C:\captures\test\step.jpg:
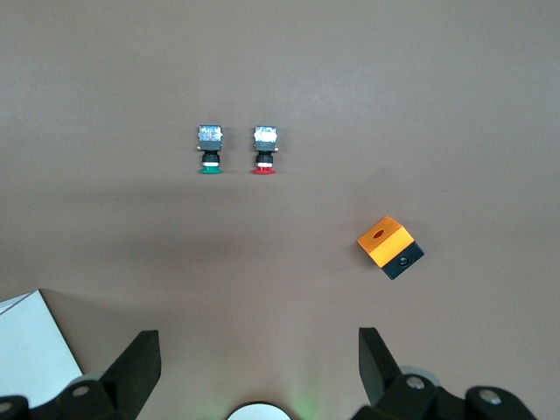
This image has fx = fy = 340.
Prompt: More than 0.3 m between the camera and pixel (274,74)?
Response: yes

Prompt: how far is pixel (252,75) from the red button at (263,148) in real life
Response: 0.120 m

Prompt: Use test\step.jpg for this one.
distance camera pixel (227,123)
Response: 0.568 m

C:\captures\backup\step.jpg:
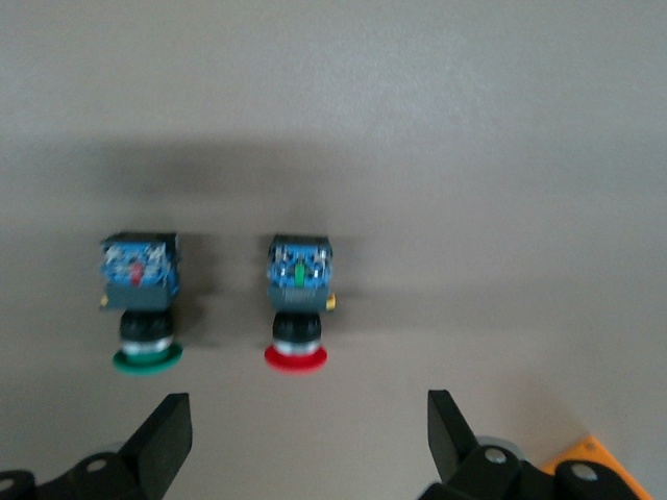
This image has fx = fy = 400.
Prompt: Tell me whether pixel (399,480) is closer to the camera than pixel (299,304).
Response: no

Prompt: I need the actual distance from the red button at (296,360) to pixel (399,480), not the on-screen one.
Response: 0.145 m

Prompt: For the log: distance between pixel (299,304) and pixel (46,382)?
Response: 0.184 m

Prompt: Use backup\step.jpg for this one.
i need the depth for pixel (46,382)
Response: 0.265 m

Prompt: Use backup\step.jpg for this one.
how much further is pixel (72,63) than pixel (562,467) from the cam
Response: 0.114 m

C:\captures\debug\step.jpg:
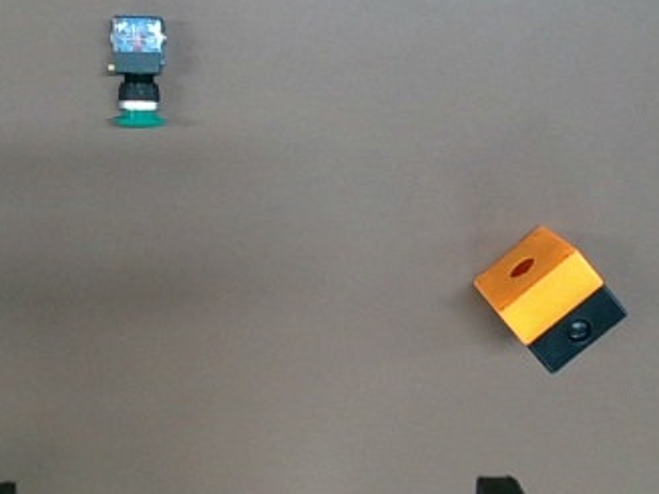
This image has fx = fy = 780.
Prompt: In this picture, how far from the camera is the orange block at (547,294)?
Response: 0.557 m

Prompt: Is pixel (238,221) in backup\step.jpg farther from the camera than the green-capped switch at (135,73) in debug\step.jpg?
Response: no

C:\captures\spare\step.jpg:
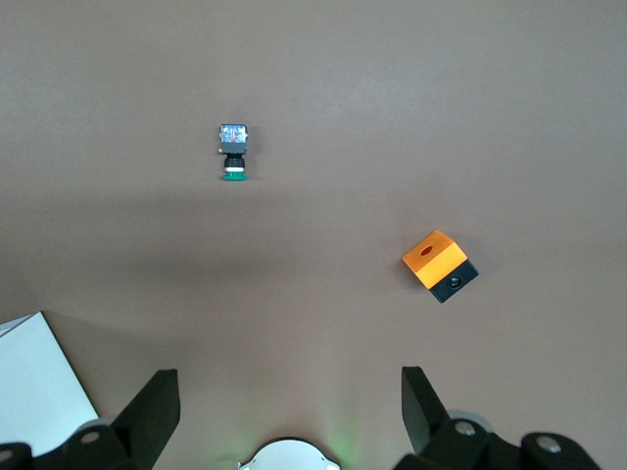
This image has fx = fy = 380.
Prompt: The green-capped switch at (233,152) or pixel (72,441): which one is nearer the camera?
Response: pixel (72,441)

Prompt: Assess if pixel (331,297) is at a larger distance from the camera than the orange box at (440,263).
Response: yes

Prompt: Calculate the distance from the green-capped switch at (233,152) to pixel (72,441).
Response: 0.465 m

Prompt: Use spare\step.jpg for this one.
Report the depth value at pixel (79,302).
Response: 0.609 m

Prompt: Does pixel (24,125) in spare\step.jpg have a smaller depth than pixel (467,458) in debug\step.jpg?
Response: yes

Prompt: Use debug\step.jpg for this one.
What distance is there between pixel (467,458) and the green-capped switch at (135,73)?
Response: 0.418 m

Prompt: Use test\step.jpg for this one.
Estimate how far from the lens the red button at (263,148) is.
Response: 0.553 m

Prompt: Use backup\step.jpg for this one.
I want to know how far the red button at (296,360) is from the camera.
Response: 0.243 m

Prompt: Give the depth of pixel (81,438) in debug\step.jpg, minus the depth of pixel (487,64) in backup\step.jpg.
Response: 0.420 m

